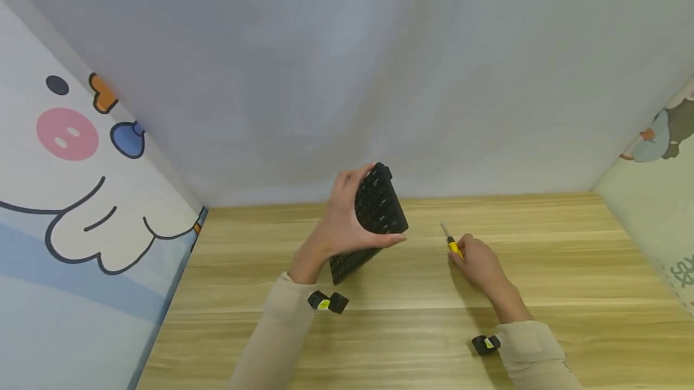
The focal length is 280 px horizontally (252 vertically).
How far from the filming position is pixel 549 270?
0.553 meters

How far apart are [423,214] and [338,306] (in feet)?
1.176

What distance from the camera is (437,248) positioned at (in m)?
0.659

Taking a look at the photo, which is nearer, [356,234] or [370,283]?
[356,234]

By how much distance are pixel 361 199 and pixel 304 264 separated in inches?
5.63

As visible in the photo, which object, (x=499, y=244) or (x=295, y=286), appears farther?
(x=499, y=244)

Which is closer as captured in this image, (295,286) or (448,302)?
(295,286)

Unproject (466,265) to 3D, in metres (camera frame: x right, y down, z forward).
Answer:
(0.217, 0.147, 0.524)

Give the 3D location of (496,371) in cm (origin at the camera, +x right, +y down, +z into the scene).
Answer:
(24.3, 32.7, 46.5)

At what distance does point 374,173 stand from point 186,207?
51.0cm

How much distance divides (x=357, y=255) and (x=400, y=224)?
13.7cm

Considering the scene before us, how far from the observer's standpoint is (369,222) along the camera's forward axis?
1.368 ft

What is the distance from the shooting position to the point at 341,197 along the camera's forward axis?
15.54 inches

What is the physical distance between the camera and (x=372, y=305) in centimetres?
58.9

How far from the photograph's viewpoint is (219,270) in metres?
0.630

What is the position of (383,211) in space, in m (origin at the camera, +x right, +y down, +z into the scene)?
(0.043, 0.024, 0.383)

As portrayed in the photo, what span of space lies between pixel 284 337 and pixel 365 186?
0.846 feet

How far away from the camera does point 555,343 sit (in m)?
0.395

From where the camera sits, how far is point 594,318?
49.2 cm

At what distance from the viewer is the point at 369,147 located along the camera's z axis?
23.33 inches

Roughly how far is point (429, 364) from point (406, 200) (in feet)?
1.210
